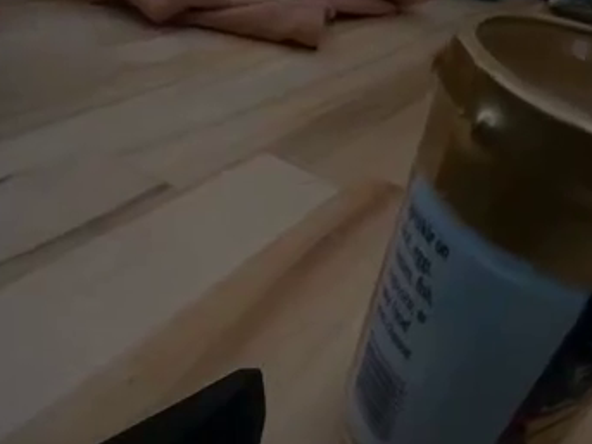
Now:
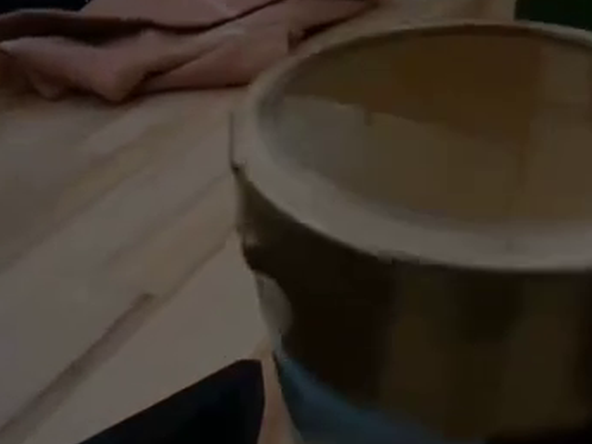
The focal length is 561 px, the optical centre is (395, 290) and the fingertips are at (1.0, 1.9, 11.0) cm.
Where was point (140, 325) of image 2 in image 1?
[156, 207]
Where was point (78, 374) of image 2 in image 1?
[94, 230]
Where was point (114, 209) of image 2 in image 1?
[142, 111]
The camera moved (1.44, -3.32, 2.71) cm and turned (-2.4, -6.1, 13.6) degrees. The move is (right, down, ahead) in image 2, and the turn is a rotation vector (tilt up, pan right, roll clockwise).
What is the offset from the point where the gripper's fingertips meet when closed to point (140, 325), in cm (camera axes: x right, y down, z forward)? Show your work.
In image 1: (156, 207)
Lens distortion: small
Corrected for the turn = (156, 207) rotated by (2.4, 6.1, -13.6) degrees = (207, 237)
Disparity in y = 237 - 325 = -88 px
Pixels from centre = 237 - 290 = -53 px
Depth = (focal length * move down - pixels from centre * move ahead) / disparity = (561 * (-3.32) - (-53) * 2.71) / (-88) = (-1862.52 - (-143.63)) / (-88) = -1718.89 / (-88) = 19.5 cm
Right of the camera = (x - centre x) * depth / focal length = (140 - 395) * 19.5 / 561 = -8.9 cm
Down from the camera = (y - centre y) * depth / focal length = (325 - 290) * 19.5 / 561 = 1.2 cm
From the fingertips = (right, down, depth) - fingertips = (-8.9, 1.2, 19.5) - (1.0, 1.9, 11.0) = (-9.9, -0.7, 8.5) cm
Between the fingers? no
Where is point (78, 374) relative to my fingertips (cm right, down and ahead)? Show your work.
In image 1: (94, 230)
Lens distortion: small
Corrected for the turn = (94, 230) rotated by (2.4, 6.1, -13.6) degrees = (158, 272)
Disparity in y = 272 - 374 = -102 px
Pixels from centre = 272 - 290 = -18 px
Depth = (focal length * move down - pixels from centre * move ahead) / disparity = (561 * (-3.32) - (-18) * 2.71) / (-102) = (-1862.52 - (-48.78)) / (-102) = -1813.74 / (-102) = 17.8 cm
Right of the camera = (x - centre x) * depth / focal length = (78 - 395) * 17.8 / 561 = -10.1 cm
Down from the camera = (y - centre y) * depth / focal length = (374 - 290) * 17.8 / 561 = 2.7 cm
From the fingertips = (right, down, depth) - fingertips = (-10.1, 2.7, 17.8) - (1.0, 1.9, 11.0) = (-11.1, 0.8, 6.8) cm
Between the fingers? no
